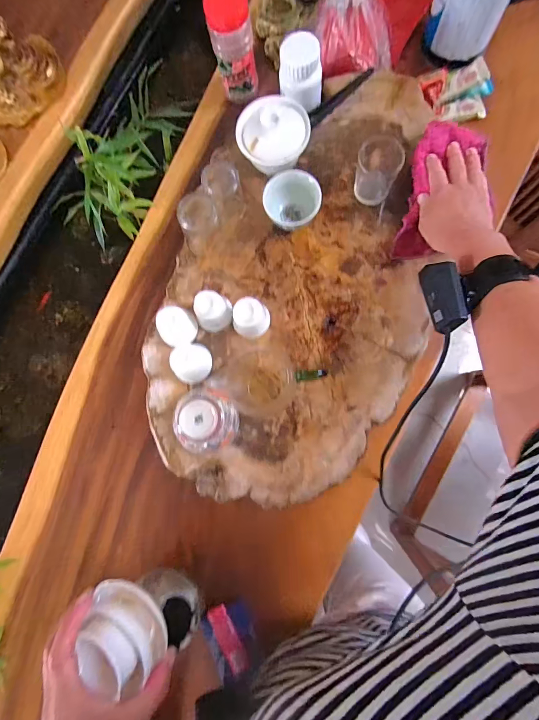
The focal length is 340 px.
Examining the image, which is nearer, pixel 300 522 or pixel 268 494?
pixel 268 494

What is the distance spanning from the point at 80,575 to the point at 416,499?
93.3cm

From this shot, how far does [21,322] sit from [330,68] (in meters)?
0.686

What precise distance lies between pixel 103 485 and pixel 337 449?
1.151 feet

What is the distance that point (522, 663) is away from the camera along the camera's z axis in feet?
0.514

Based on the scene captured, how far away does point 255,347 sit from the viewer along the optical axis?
469mm

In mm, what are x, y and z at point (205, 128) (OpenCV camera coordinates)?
(-105, -384, 566)

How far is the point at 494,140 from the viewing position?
53.5cm

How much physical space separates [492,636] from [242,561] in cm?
36.5

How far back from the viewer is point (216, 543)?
0.481m

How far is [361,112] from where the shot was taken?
0.501 metres

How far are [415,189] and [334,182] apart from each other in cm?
11.1

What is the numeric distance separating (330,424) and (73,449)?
0.390 metres

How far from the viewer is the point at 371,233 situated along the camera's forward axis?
0.478 m

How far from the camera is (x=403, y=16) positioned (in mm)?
530

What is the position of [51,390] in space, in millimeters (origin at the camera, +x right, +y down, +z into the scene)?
(-419, 58, 657)

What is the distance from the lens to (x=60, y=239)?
653 millimetres

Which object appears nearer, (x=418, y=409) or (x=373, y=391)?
(x=373, y=391)

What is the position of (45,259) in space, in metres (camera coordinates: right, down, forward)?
(-0.430, -0.192, 0.657)

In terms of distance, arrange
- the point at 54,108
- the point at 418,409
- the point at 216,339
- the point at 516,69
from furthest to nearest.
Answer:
1. the point at 418,409
2. the point at 54,108
3. the point at 516,69
4. the point at 216,339

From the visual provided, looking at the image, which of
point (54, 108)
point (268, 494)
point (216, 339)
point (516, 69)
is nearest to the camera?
point (268, 494)

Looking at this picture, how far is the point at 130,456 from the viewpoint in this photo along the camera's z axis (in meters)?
0.513

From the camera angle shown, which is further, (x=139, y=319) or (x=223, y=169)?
(x=139, y=319)
